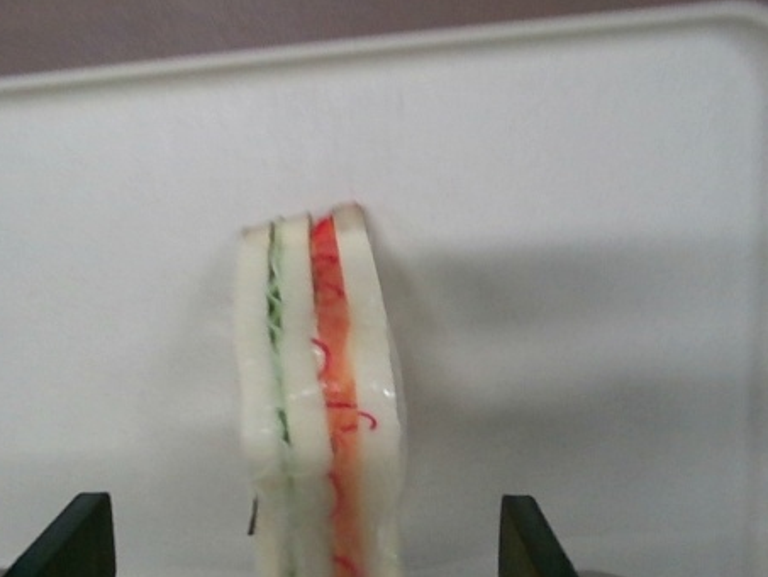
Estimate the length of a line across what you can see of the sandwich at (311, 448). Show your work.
True size ≈ 4.8 cm
Endpoints: (244, 453), (405, 442)
Apparent size = √((405 - 244)² + (453 - 442)²) = 161 px
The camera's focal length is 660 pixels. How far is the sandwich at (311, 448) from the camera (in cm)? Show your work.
Distance from the camera = focal length × true size / apparent size = 660 × 4.8 / 161 = 19.7 cm
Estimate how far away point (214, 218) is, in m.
0.251
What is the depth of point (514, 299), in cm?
25.6
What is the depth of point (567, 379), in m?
0.263
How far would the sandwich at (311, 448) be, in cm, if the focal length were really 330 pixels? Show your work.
Distance from the camera = focal length × true size / apparent size = 330 × 4.8 / 161 = 9.8 cm
